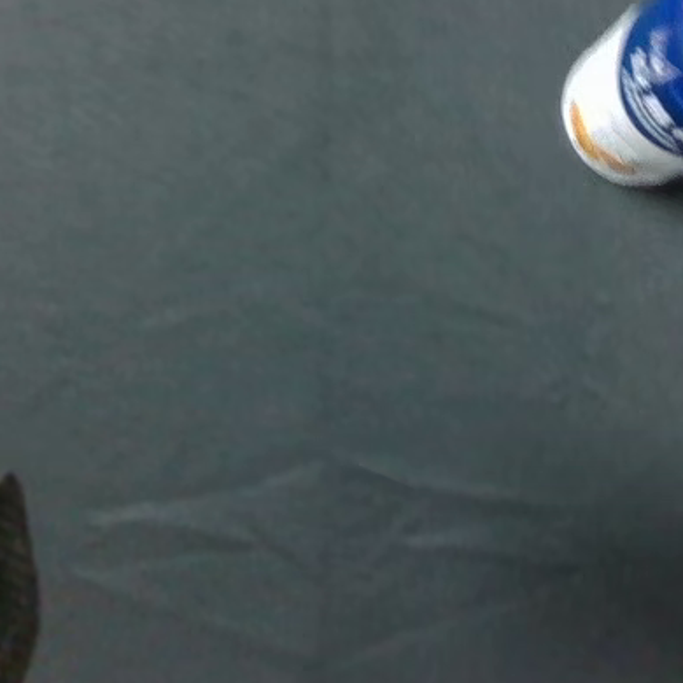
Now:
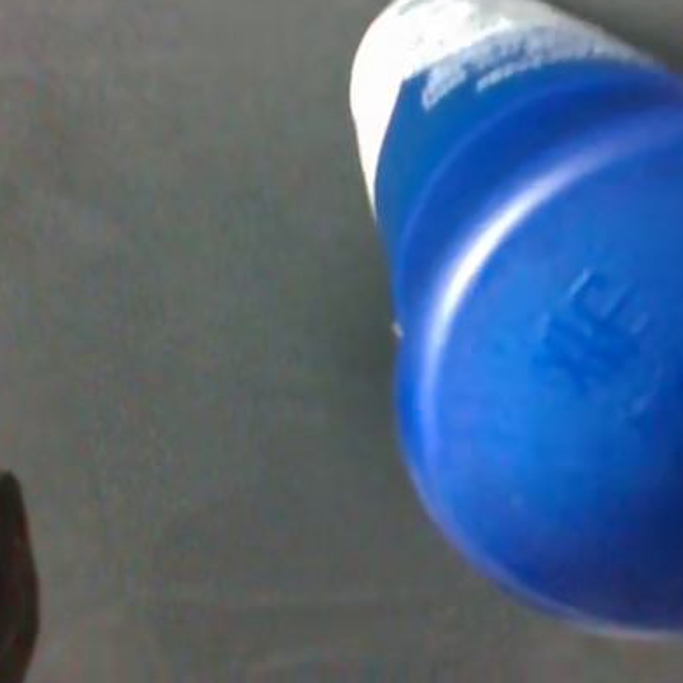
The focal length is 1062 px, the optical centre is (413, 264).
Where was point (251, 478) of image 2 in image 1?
[438, 373]
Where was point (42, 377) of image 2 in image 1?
[310, 266]
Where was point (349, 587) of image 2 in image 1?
[495, 481]
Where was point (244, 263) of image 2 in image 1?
[465, 206]
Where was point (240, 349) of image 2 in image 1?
[450, 270]
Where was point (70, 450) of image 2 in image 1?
[315, 326]
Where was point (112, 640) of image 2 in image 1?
[309, 490]
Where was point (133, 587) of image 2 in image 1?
[335, 447]
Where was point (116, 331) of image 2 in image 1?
[367, 241]
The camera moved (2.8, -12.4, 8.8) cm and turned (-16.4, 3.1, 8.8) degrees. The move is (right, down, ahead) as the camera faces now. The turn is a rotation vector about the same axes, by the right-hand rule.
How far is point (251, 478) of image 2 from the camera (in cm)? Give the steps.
Match in image 1: (438, 373)
Lens distortion: small
Without the rotation = (438, 373) rotated by (16.4, -3.1, -8.8) degrees = (373, 67)
Disparity in y = 67 - 478 = -411 px
Pixels from centre = 67 - 264 = -197 px
Depth = (focal length · move down - pixels from centre · move ahead) / disparity = (1062 · (-12.4) - (-197) · 8.8) / (-411) = (-13168.8 - (-1733.6)) / (-411) = -11435.2 / (-411) = 27.8 cm
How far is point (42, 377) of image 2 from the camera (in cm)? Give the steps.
Match in image 1: (310, 266)
Lens distortion: small
Without the rotation = (310, 266) rotated by (16.4, -3.1, -8.8) degrees = (224, -25)
Disparity in y = -25 - 377 = -402 px
Pixels from centre = -25 - 264 = -289 px
Depth = (focal length · move down - pixels from centre · move ahead) / disparity = (1062 · (-12.4) - (-289) · 8.8) / (-402) = (-13168.8 - (-2543.2)) / (-402) = -10625.6 / (-402) = 26.4 cm
